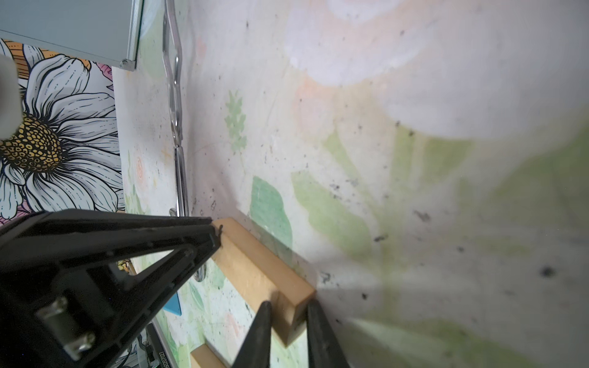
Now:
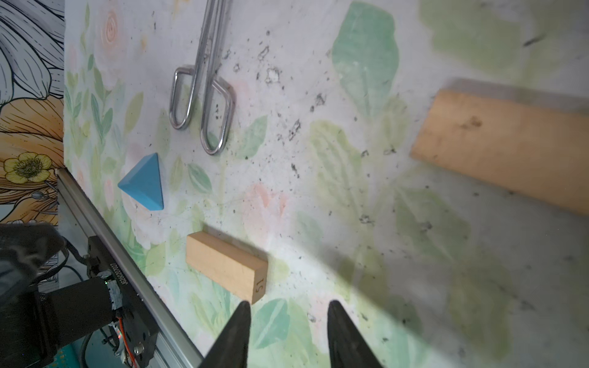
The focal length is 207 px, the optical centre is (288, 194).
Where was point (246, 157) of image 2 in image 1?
[218, 287]
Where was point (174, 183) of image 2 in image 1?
[183, 295]
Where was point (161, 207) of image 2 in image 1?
[180, 313]
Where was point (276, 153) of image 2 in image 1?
[235, 290]
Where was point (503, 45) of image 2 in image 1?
[358, 236]
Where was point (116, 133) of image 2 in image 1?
hidden
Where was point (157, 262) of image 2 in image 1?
[184, 360]
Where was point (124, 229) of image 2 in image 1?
[163, 323]
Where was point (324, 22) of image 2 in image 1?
[241, 189]
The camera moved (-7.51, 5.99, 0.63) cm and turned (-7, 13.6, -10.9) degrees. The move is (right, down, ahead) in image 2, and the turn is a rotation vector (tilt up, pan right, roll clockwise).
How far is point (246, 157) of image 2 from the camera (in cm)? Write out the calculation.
Same point in image 1: (218, 287)
Lens distortion: small, but non-square pixels can throw off triangulation
Estimated depth ≈ 14.9 cm
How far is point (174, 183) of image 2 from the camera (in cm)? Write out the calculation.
Same point in image 1: (183, 295)
Lens distortion: small, but non-square pixels can throw off triangulation
Estimated depth ≈ 20.1 cm
